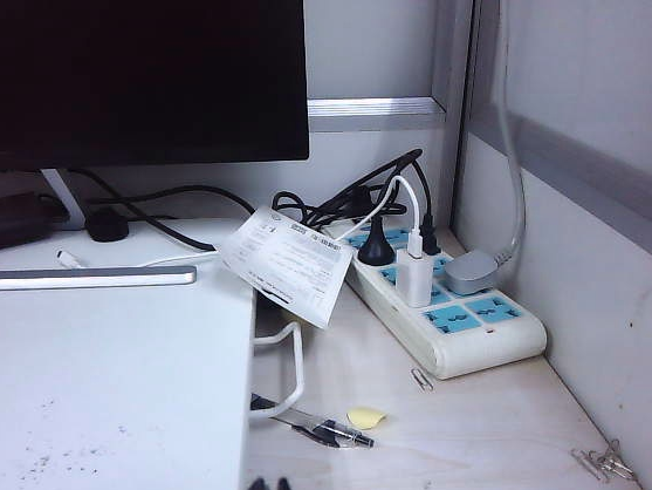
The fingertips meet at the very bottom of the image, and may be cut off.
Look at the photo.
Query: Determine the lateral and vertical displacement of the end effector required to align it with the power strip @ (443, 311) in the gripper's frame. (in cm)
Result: The gripper should go 10.3 centimeters to the right and 16.9 centimeters down.
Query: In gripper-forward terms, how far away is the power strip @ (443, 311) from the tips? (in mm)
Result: Looks like 299 millimeters.
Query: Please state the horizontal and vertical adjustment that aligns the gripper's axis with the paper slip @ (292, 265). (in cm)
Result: The in-plane displacement from the gripper axis to the paper slip @ (292, 265) amounts to 2.4 centimeters to the left and 14.8 centimeters down.
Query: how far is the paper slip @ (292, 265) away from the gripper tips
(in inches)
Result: About 14.4 inches from the paper slip @ (292, 265).
